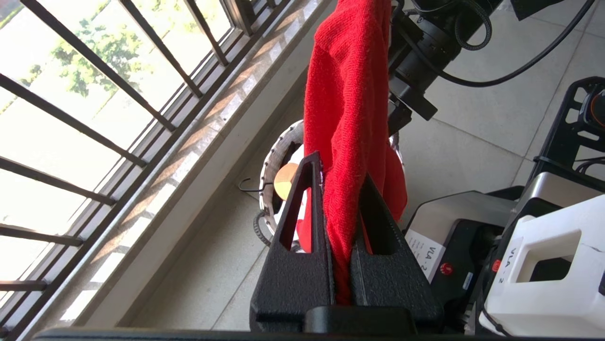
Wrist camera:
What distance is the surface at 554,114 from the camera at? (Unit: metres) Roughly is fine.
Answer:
1.07 metres
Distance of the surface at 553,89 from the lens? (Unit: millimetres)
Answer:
1105 millimetres
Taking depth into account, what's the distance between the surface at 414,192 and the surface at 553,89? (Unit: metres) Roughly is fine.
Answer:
0.64 metres
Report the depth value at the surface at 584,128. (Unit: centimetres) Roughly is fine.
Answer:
54 centimetres
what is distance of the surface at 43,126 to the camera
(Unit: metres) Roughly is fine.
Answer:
0.65 metres
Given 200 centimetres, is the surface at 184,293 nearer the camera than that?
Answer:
yes
